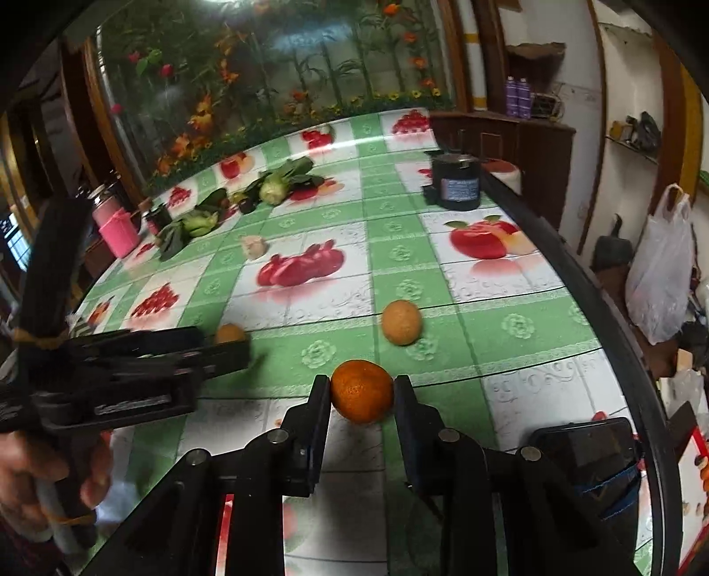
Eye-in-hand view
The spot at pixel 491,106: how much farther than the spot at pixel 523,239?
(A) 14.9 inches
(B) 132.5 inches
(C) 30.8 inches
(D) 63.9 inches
C
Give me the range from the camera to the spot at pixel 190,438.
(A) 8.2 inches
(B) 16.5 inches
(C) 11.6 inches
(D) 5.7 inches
D
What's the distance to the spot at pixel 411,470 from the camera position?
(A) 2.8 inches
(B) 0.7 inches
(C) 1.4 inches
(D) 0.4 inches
A
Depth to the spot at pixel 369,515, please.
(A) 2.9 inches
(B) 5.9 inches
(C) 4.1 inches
C
